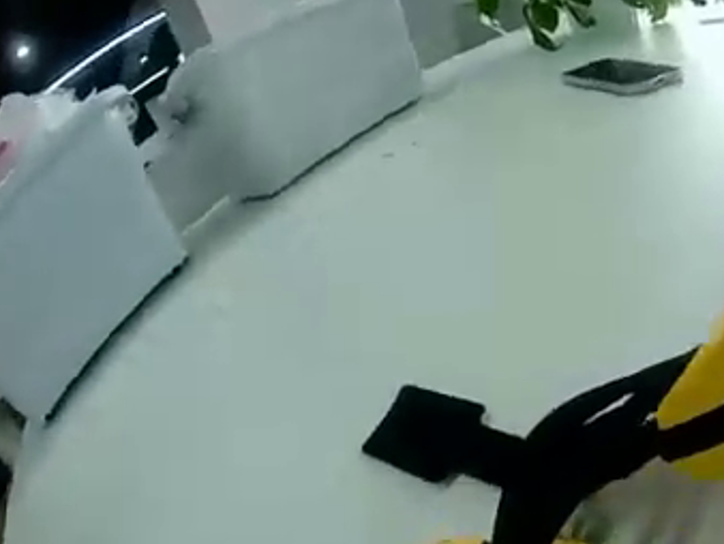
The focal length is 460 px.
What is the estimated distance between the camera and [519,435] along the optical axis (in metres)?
0.139

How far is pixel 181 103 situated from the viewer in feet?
1.997

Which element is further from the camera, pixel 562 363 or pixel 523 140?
pixel 523 140

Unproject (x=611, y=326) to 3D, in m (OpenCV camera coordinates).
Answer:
(0.095, 0.020, 0.154)

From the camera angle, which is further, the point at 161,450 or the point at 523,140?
the point at 523,140

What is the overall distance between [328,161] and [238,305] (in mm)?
349

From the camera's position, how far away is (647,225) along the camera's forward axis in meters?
0.191

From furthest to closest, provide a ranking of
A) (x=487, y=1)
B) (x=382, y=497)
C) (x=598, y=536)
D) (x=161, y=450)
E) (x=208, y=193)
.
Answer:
(x=208, y=193) → (x=487, y=1) → (x=161, y=450) → (x=382, y=497) → (x=598, y=536)

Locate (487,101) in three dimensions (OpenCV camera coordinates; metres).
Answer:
(0.148, -0.221, 0.536)

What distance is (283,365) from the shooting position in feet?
0.856

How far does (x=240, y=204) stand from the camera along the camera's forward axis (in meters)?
0.766

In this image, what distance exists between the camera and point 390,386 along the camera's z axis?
0.196m

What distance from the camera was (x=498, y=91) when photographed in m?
0.564

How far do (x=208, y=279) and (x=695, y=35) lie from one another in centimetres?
75.5

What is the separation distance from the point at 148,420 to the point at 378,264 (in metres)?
0.215

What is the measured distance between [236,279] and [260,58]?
0.319 metres

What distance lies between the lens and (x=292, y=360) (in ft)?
0.850

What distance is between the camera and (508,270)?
0.718ft

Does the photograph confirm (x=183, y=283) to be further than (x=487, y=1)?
No

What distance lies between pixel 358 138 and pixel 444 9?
8.956ft

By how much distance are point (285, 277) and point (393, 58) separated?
487 mm

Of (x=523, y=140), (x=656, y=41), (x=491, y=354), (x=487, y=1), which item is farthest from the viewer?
(x=487, y=1)

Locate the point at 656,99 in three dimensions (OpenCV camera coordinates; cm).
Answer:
(24.9, -16.5, 32.2)
